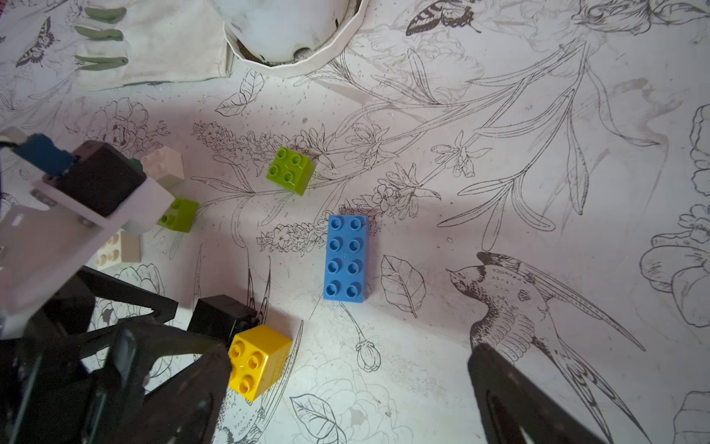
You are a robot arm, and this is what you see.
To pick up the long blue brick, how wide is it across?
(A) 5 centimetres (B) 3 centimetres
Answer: (B) 3 centimetres
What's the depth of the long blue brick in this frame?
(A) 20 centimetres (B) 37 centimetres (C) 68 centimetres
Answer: (A) 20 centimetres
